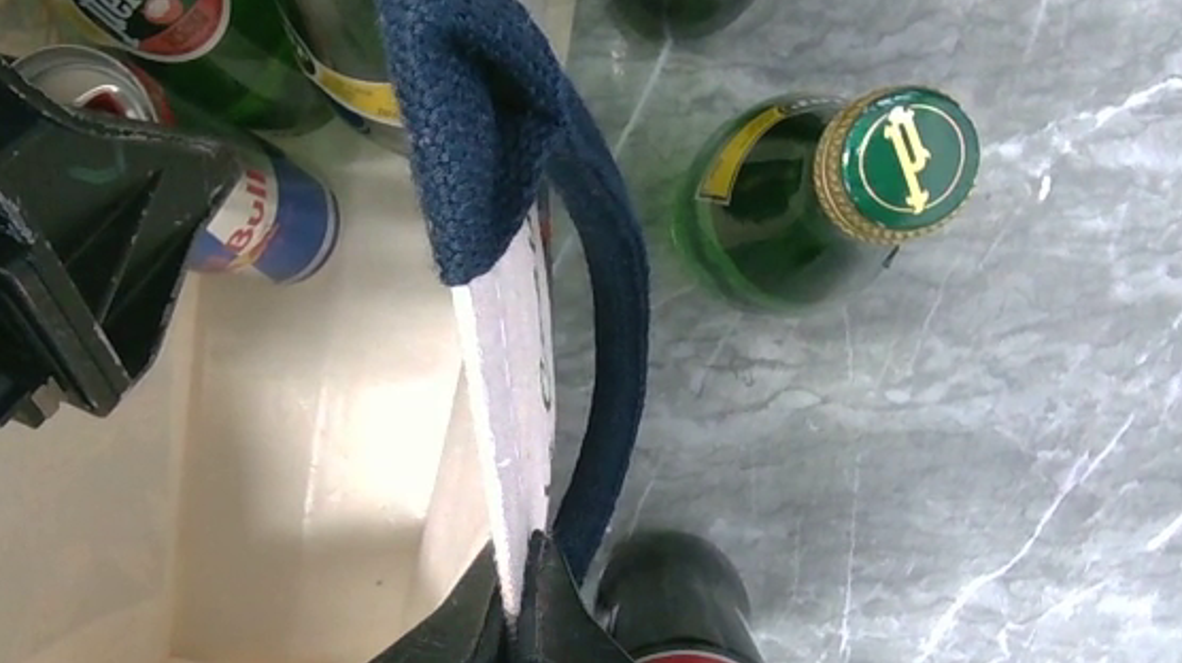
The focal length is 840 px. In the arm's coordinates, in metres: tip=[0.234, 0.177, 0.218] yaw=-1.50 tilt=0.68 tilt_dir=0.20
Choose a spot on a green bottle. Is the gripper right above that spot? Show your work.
Green bottle: pixel (806, 192)
Spot straight below the gripper: (598, 401)
Offset right in the picture ≈ 0.055 m
Offset up in the picture ≈ 0.067 m
Picture right, in the arm's axes = (cos(yaw), sin(yaw)) = (cos(-1.50), sin(-1.50)) = (0.071, -0.997)
Picture up, in the arm's axes = (-sin(yaw), cos(yaw)) = (0.997, 0.071)
Move = offset right × picture right + offset up × picture up = 0.055 × (0.071, -0.997) + 0.067 × (0.997, 0.071) = (0.071, -0.050) m
Target = tip + move = (0.234, 0.177) + (0.071, -0.050) = (0.305, 0.127) m
Length of the move = √(0.071² + (-0.050)²) = 0.087 m
Lined up (within 0.02 m)? 0.087 ≥ 0.02, so no
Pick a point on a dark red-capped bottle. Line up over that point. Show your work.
Dark red-capped bottle: pixel (674, 606)
Spot straight below the gripper: (598, 401)
Offset right in the picture ≈ 0.032 m
Offset up in the picture ≈ -0.057 m
Picture right, in the arm's axes = (cos(yaw), sin(yaw)) = (cos(-1.50), sin(-1.50)) = (0.071, -0.997)
Picture up, in the arm's axes = (-sin(yaw), cos(yaw)) = (0.997, 0.071)
Move = offset right × picture right + offset up × picture up = 0.032 × (0.071, -0.997) + (-0.057) × (0.997, 0.071) = (-0.055, -0.036) m
Target = tip + move = (0.234, 0.177) + (-0.055, -0.036) = (0.179, 0.141) m
Length of the move = √((-0.055)² + (-0.036)²) = 0.066 m
Already lined up (within 0.02 m)? 0.066 ≥ 0.02, so no
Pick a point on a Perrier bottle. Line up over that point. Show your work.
Perrier bottle: pixel (198, 22)
Spot straight below the gripper: (598, 401)
Offset right in the picture ≈ -0.105 m
Offset up in the picture ≈ 0.120 m
Picture right, in the arm's axes = (cos(yaw), sin(yaw)) = (cos(-1.50), sin(-1.50)) = (0.071, -0.997)
Picture up, in the arm's axes = (-sin(yaw), cos(yaw)) = (0.997, 0.071)
Move = offset right × picture right + offset up × picture up = -0.105 × (0.071, -0.997) + 0.120 × (0.997, 0.071) = (0.112, 0.113) m
Target = tip + move = (0.234, 0.177) + (0.112, 0.113) = (0.346, 0.290) m
Length of the move = √(0.112² + 0.113²) = 0.159 m
Already lined up (within 0.02 m)? 0.159 ≥ 0.02, so no
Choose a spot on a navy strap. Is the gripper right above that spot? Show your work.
Navy strap: pixel (496, 117)
Spot straight below the gripper: (598, 401)
Offset right in the picture ≈ 0.003 m
Offset up in the picture ≈ 0.068 m
Picture right, in the arm's axes = (cos(yaw), sin(yaw)) = (cos(-1.50), sin(-1.50)) = (0.071, -0.997)
Picture up, in the arm's axes = (-sin(yaw), cos(yaw)) = (0.997, 0.071)
Move = offset right × picture right + offset up × picture up = 0.003 × (0.071, -0.997) + 0.068 × (0.997, 0.071) = (0.068, 0.002) m
Target = tip + move = (0.234, 0.177) + (0.068, 0.002) = (0.302, 0.179) m
Length of the move = √(0.068² + 0.002²) = 0.068 m
Lined up (within 0.02 m)? 0.068 ≥ 0.02, so no
